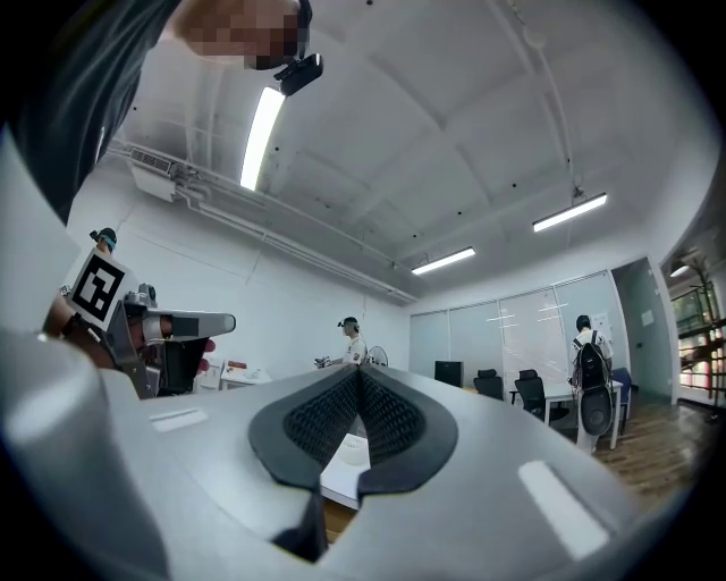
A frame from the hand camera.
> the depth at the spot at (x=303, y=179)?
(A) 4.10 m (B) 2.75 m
(B) 2.75 m
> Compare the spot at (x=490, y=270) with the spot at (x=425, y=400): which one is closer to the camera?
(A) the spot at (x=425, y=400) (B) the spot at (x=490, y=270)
(A) the spot at (x=425, y=400)
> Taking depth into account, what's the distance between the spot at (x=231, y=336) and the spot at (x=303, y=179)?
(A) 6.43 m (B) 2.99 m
(B) 2.99 m
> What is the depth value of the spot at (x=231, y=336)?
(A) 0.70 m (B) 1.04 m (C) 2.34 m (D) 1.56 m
(C) 2.34 m
